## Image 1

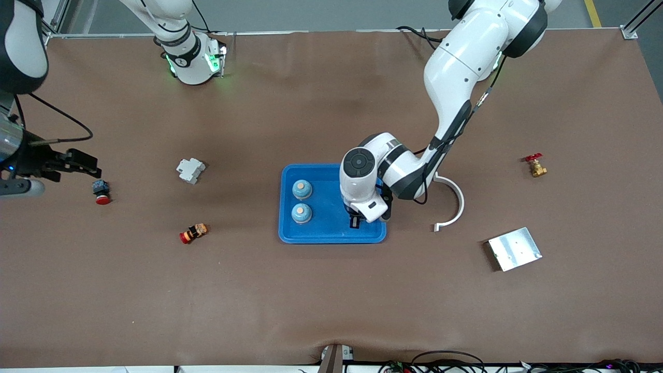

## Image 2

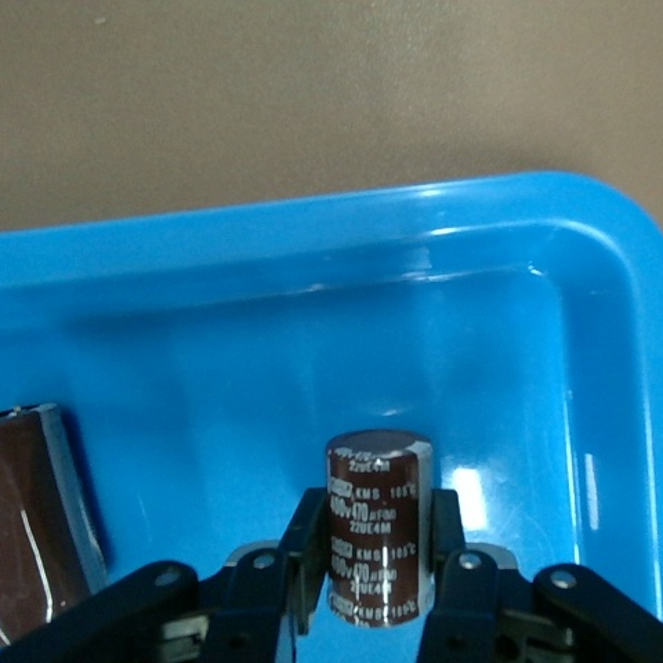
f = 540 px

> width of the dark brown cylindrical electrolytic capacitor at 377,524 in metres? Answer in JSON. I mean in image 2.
{"result_m": 0.027}
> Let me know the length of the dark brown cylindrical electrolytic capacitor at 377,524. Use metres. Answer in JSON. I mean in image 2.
{"result_m": 0.051}
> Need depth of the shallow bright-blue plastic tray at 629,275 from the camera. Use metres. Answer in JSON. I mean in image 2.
{"result_m": 0.139}
